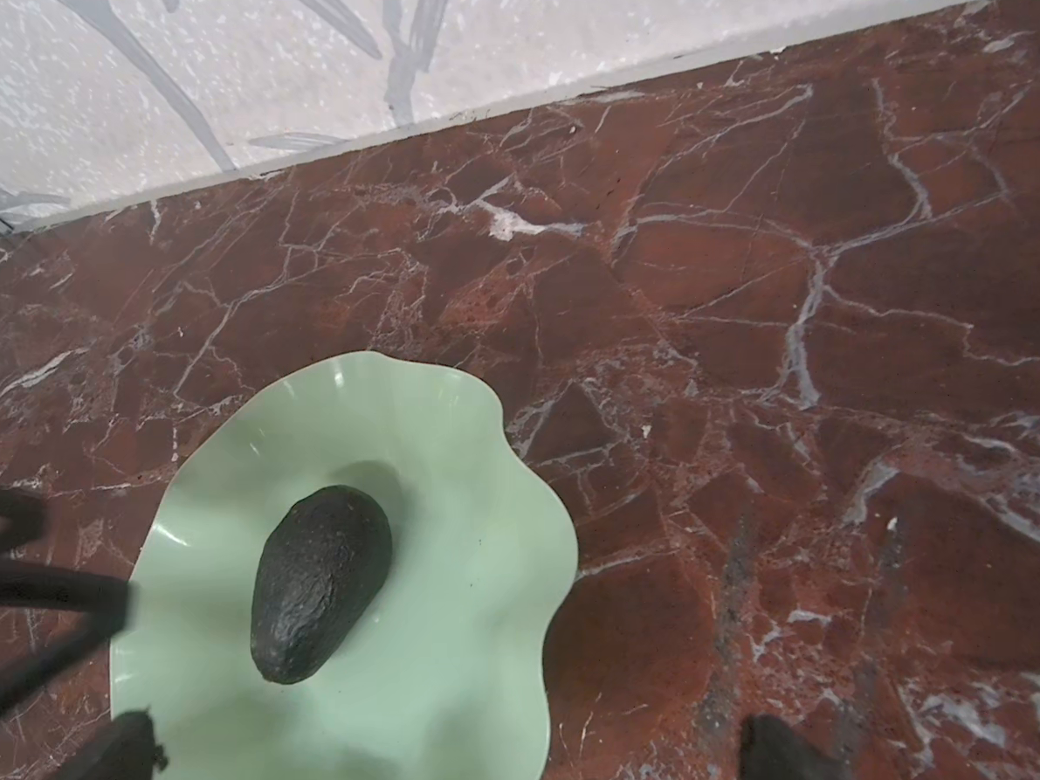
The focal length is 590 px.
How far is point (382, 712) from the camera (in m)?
0.283
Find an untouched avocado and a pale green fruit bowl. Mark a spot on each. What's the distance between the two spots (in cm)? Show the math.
Untouched avocado: at (323, 568), depth ≈ 27.1 cm
Pale green fruit bowl: at (329, 779), depth ≈ 26.5 cm
Offset across the image ≈ 8.8 cm
Depth offset = 27.1 − 26.5 = 0.6 cm
Straight-line distance = √(offset across the image² + depth offset²) = √(8.8² + 0.6²) = 8.8 cm
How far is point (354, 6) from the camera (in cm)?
43.6
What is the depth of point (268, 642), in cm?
27.4
